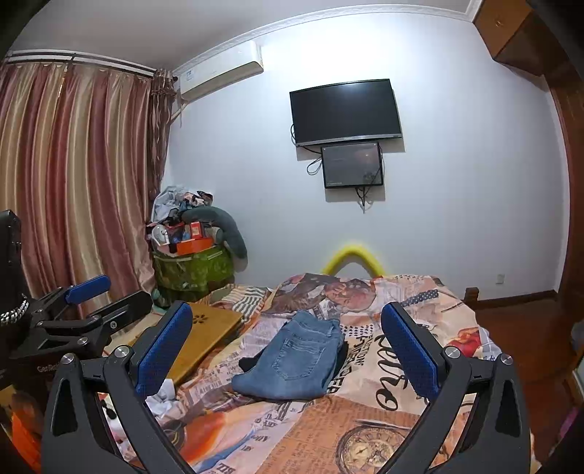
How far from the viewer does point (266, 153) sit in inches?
64.84

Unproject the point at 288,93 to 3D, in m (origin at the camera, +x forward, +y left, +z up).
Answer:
(1.461, -0.025, 1.142)

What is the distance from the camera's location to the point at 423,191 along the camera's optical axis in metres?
1.294

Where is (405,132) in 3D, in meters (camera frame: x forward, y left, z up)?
(1.241, -0.809, 0.741)

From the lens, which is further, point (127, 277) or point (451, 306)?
point (127, 277)

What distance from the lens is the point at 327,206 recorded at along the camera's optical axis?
157.4 cm

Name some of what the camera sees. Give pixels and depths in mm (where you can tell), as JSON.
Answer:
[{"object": "wooden lap desk", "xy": [204, 335], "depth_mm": 759}, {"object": "curtain", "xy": [73, 182]}]

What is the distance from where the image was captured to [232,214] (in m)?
1.874

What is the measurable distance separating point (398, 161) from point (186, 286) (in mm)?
1803

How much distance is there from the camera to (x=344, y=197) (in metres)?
1.516

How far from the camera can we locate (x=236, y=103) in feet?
5.350

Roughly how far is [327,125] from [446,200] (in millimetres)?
970

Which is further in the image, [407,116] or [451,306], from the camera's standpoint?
[407,116]

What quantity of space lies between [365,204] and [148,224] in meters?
1.781

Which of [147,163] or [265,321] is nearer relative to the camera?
[265,321]

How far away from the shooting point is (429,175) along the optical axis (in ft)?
4.110

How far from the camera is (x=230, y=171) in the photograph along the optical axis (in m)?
1.793

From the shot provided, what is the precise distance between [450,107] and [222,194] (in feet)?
6.444
